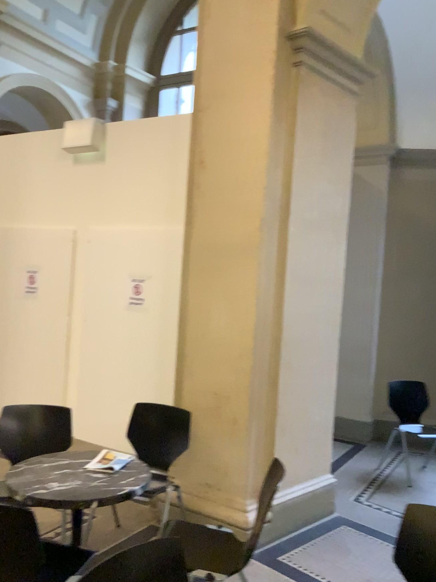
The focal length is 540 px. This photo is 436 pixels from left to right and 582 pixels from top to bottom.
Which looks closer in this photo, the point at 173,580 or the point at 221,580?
the point at 173,580

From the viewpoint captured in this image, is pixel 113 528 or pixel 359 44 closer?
pixel 113 528

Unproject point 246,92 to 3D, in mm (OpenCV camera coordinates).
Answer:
(178, -1243, 3400)

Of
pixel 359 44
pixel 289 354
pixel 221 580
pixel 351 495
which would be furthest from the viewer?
pixel 351 495

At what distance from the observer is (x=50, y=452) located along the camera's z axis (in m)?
3.12

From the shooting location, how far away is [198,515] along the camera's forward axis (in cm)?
340

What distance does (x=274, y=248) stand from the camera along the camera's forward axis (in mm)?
3385

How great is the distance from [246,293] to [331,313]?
0.75 m

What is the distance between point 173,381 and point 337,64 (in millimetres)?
2773

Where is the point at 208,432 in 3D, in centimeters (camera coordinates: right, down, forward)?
(-6, 92, 349)

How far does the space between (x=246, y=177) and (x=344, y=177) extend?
84cm

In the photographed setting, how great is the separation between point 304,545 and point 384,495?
1.22 m

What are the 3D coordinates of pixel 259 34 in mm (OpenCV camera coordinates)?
(253, -1577, 3348)

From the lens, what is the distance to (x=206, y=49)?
366cm

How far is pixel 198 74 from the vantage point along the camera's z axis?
12.2 ft

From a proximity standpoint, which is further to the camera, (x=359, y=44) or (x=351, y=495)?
(x=351, y=495)

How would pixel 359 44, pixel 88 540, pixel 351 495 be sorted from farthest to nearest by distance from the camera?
pixel 351 495, pixel 359 44, pixel 88 540

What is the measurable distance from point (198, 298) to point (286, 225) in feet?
2.43

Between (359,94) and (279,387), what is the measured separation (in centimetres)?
216

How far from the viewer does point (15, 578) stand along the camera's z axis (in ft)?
6.24

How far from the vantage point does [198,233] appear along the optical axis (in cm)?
356

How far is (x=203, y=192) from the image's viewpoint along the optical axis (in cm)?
356

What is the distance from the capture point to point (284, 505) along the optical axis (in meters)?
3.53
